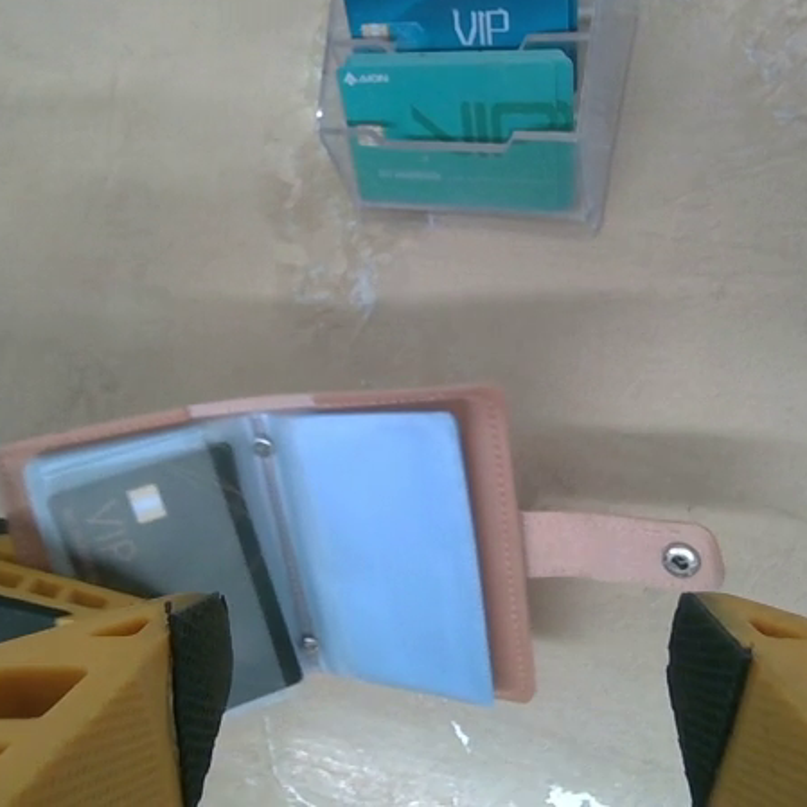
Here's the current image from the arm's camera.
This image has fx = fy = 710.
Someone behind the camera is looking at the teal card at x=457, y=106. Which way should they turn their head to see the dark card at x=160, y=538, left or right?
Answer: Left.
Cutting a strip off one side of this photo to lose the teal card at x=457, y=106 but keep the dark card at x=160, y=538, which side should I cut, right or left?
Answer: Right.
